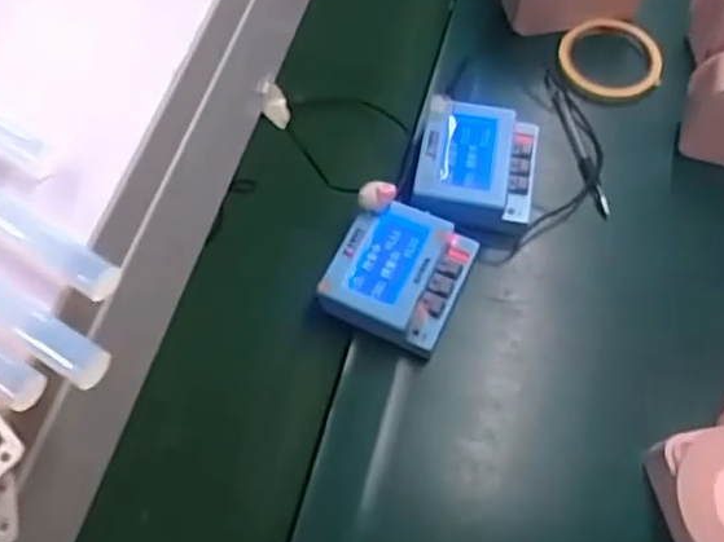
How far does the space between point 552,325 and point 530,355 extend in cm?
3.3

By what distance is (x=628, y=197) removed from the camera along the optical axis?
0.671m

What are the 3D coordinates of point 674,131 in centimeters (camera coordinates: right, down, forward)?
(28.5, -13.2, 69.0)

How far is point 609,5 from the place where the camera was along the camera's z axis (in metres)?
0.702

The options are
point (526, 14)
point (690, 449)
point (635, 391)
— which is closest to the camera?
point (690, 449)

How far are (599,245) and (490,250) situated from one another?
0.303 feet

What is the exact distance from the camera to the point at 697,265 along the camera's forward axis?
2.107 feet

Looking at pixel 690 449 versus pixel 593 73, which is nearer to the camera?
pixel 690 449

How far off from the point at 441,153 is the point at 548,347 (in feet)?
0.585

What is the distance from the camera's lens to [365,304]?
57.3 centimetres

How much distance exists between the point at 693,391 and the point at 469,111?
27.8 centimetres

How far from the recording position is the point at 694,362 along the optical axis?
0.605 meters

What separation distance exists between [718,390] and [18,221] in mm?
573

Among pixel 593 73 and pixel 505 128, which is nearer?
pixel 505 128

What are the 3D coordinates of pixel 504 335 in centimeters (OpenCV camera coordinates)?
(11.1, 4.8, 60.6)

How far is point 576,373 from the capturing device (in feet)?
1.963

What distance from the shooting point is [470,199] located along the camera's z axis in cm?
60.6

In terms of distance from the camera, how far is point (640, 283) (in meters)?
0.634

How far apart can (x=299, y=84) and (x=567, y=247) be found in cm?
29.4

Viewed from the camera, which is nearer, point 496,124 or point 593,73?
point 496,124

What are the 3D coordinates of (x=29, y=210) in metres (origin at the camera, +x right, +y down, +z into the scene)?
(-0.068, -0.012, 0.141)

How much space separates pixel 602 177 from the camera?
0.682m

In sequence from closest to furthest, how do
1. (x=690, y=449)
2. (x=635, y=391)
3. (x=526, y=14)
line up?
(x=690, y=449)
(x=635, y=391)
(x=526, y=14)
